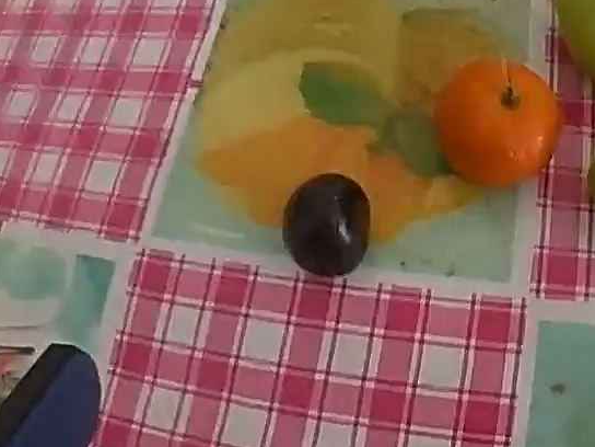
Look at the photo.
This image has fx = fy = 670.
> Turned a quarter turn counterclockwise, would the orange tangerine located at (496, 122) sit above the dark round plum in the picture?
yes
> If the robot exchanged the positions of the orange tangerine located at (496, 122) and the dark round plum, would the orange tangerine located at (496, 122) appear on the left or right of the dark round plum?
left
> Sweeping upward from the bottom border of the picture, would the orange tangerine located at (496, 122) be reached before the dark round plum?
no
